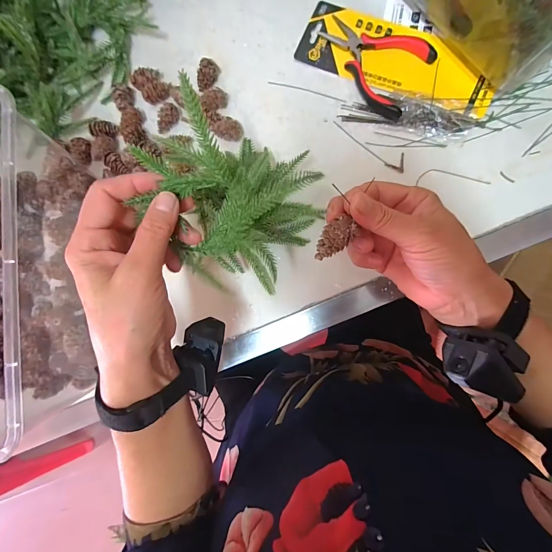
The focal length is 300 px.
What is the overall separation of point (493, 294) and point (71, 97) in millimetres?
508

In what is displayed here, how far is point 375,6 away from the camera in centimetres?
35.1

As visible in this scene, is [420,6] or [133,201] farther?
[420,6]

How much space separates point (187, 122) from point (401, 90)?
254mm

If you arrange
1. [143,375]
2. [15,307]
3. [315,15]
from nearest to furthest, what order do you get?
[143,375] < [15,307] < [315,15]

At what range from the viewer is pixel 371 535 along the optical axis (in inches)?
7.12

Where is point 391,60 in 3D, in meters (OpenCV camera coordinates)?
(0.130, -0.242, 0.341)

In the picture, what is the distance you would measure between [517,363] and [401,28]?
1.211 ft

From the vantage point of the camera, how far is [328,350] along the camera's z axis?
1.332 ft

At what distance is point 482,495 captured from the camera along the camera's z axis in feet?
0.745

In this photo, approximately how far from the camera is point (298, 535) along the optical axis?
19.8 cm

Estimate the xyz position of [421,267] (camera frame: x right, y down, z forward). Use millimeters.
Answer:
(103, -6, 215)

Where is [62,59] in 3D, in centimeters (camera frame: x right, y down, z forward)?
(-27.1, -27.5, 38.5)

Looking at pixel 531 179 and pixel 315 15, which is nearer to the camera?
pixel 531 179

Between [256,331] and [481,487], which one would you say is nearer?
[481,487]

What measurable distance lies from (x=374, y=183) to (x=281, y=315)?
17.9 centimetres

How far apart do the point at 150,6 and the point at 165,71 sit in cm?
9.3

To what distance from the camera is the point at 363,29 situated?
0.349 m

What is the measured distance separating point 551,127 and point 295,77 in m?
0.279

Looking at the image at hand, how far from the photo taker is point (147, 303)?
18.8 centimetres

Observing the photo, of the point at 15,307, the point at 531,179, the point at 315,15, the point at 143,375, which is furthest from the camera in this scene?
the point at 315,15

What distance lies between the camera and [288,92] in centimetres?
36.3

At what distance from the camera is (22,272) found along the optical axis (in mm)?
338
